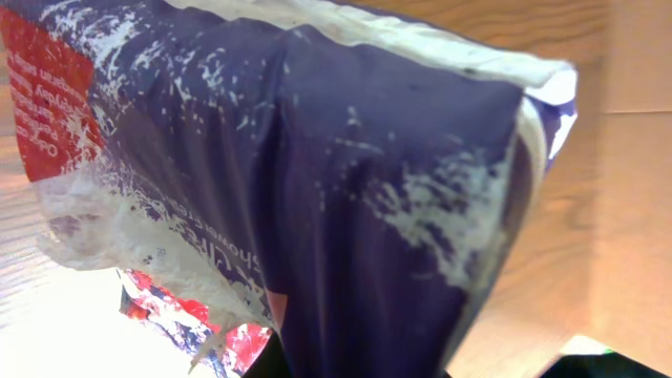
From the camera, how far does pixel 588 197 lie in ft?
1.73

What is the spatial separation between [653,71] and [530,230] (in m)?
0.28

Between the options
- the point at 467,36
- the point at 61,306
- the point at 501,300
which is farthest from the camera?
the point at 501,300

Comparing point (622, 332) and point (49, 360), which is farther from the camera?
point (622, 332)

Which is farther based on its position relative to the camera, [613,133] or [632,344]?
[632,344]

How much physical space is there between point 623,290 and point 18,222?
30.03 inches

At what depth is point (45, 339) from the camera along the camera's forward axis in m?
0.19

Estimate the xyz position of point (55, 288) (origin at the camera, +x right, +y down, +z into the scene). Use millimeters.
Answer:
(-157, 57, 191)

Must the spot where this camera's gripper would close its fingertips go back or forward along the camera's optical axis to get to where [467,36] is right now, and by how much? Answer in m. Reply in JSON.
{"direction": "forward", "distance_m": 0.237}

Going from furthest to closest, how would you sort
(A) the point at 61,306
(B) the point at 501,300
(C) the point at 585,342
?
(C) the point at 585,342 → (B) the point at 501,300 → (A) the point at 61,306

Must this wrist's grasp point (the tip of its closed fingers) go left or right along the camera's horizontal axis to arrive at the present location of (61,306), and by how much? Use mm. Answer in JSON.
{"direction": "left", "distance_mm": 156}

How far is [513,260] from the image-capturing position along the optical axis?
17.35 inches

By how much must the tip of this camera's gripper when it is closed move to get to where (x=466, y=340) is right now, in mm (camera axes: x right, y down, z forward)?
(163, 152, 318)

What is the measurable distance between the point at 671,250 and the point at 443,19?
1.630ft

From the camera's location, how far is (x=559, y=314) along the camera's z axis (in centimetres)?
53.7

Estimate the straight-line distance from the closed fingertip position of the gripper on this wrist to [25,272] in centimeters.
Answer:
18.9

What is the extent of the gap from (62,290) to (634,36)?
2.271 ft

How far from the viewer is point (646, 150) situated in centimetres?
49.0

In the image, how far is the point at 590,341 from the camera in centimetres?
62.1

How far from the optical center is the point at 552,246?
489mm

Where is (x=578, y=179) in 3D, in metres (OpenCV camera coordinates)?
(0.362, -0.013, 0.499)

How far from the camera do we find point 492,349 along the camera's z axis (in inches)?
17.60

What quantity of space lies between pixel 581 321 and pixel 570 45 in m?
0.46

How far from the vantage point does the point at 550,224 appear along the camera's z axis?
47.8 centimetres

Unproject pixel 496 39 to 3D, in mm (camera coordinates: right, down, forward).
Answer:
(171, -156, 355)

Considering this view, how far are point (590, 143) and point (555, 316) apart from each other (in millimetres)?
273

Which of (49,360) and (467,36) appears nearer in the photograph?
(49,360)
